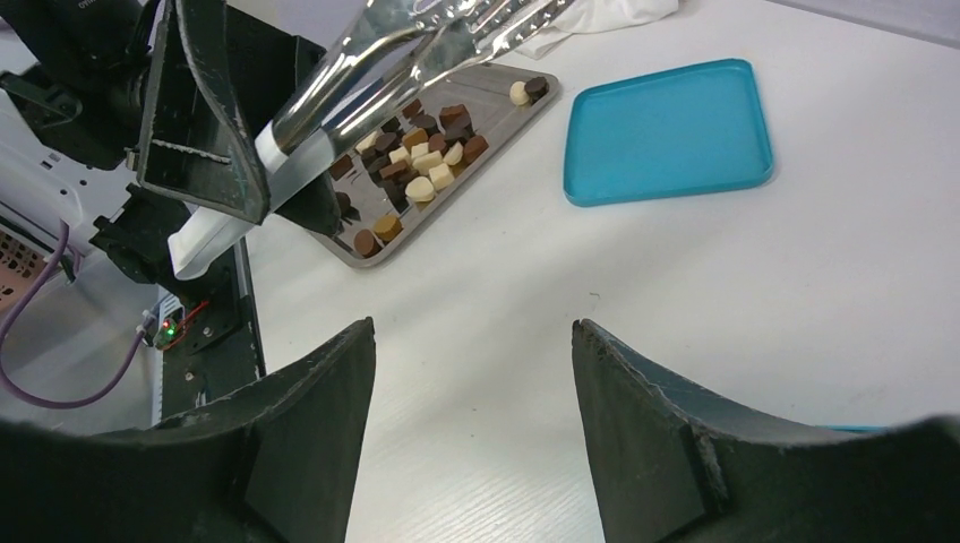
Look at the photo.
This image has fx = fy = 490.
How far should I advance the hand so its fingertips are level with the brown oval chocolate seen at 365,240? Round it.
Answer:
The fingertips would come level with the brown oval chocolate seen at 365,240 after a forward move of 29 centimeters.
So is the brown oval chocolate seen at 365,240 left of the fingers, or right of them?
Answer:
Relative to the gripper, the brown oval chocolate seen at 365,240 is on the left.
